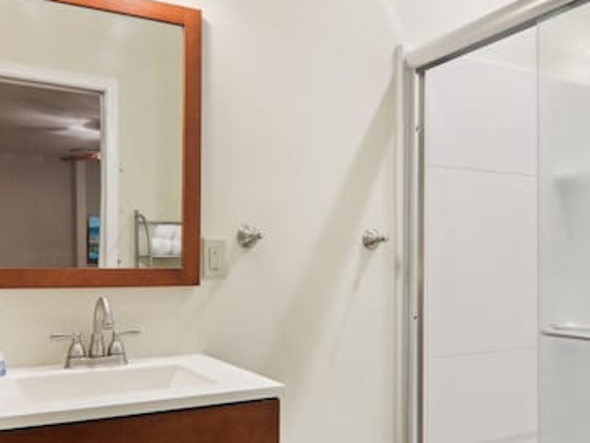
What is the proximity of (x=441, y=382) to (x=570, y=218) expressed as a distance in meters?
0.67

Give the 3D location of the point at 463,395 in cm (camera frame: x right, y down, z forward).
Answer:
(55, 58, 204)

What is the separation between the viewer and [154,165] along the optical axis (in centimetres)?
162

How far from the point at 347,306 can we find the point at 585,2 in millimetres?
1027

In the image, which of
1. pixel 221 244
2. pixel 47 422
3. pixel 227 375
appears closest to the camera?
pixel 47 422

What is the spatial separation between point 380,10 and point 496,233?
841 millimetres

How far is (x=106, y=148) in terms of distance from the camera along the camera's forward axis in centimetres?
155

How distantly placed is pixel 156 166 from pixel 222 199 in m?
0.21

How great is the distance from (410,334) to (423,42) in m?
0.98

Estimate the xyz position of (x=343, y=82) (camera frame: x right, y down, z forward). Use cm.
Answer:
(15, -43, 196)

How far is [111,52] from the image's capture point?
1.57m

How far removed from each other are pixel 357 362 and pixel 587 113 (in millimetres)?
959

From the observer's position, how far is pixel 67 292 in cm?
148

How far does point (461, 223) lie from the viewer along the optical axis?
81.7 inches

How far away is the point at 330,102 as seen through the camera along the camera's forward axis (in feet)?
6.32

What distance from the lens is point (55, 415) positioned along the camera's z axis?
105 cm

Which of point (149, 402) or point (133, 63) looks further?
point (133, 63)

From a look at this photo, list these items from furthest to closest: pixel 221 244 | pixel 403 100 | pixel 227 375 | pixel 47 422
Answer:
pixel 403 100
pixel 221 244
pixel 227 375
pixel 47 422

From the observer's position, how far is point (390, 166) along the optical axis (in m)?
2.04

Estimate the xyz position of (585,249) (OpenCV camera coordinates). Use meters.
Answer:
(0.76, 0.08, 1.66)

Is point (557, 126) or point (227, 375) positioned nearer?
point (227, 375)

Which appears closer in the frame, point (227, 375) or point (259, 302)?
point (227, 375)

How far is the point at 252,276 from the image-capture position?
69.2 inches
